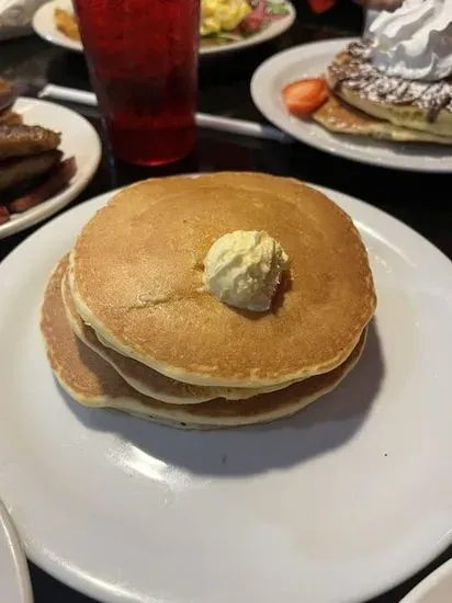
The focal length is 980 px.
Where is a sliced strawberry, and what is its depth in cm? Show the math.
Location: (305, 95)
Edges: (285, 106), (326, 84)
Size in pixels = sqrt((326 - 285)^2 + (106 - 84)^2) = 47 px
Physical size: about 3.1 cm
Depth = focal length * physical size / size in pixels = 980 * 3.1 / 47 = 64.6 cm
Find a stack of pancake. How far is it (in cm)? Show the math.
Location: (182, 327)
Edges: (41, 323), (370, 284)
Size in pixels = sqrt((370 - 41)^2 + (323 - 284)^2) = 331 px
Physical size: about 14.9 cm
Depth = focal length * physical size / size in pixels = 980 * 14.9 / 331 = 44.1 cm
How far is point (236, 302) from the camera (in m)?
0.43
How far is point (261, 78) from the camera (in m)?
0.70
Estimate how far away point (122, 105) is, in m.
0.62
